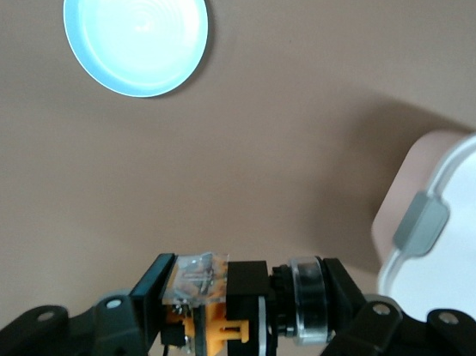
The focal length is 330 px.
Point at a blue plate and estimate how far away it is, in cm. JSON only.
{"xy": [135, 10], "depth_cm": 42.8}
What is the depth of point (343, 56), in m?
0.43
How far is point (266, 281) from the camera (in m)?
0.13
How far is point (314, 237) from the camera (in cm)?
50.3
